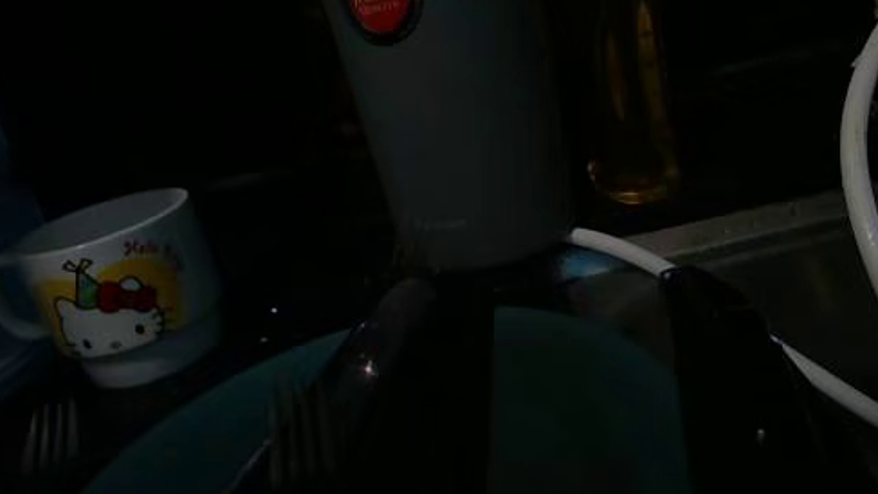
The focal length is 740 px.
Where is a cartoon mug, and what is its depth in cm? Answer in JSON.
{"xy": [119, 278], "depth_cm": 34.5}
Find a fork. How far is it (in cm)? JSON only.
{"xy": [51, 437], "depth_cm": 32.9}
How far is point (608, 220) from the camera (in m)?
0.46
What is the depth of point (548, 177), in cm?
41.8
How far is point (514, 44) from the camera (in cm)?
38.6
